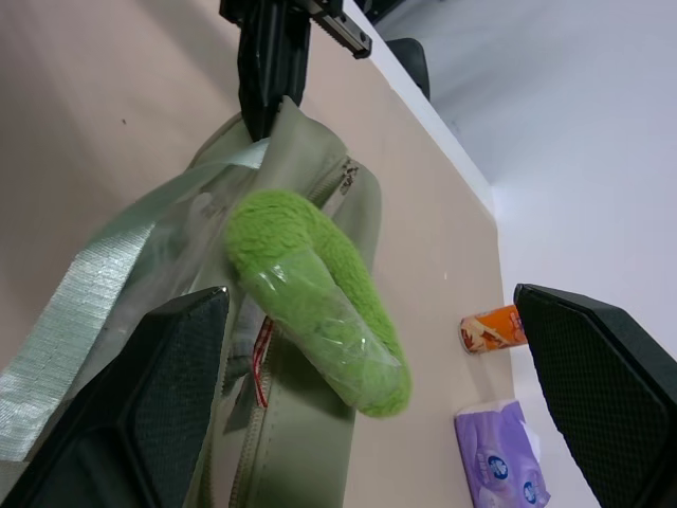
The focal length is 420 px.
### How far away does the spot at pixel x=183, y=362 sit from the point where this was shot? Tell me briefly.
Looks like 74 millimetres.

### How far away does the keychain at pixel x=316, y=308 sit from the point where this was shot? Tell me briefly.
Looks like 109 millimetres.

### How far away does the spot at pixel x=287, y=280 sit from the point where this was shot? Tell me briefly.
Looks like 108 millimetres.

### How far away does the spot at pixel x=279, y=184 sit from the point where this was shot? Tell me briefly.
Looks like 145 millimetres.

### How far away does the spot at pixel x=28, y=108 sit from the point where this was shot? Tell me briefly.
Looks like 245 millimetres.

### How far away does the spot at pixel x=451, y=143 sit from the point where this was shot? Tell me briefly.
Looks like 847 millimetres.

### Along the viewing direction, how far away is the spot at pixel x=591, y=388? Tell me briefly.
Looks like 74 millimetres.

